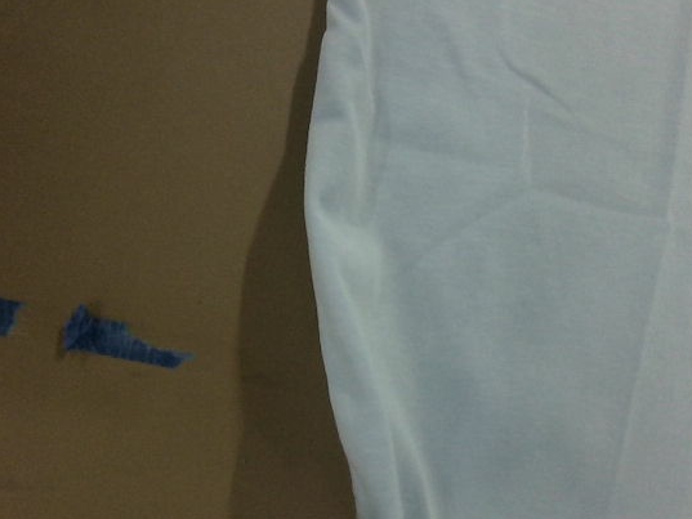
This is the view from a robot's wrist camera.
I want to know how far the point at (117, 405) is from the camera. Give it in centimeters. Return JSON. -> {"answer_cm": 17.5}
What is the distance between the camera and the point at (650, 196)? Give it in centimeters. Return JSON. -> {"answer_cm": 21.8}
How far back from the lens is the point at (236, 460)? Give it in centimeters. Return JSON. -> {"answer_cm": 18.2}
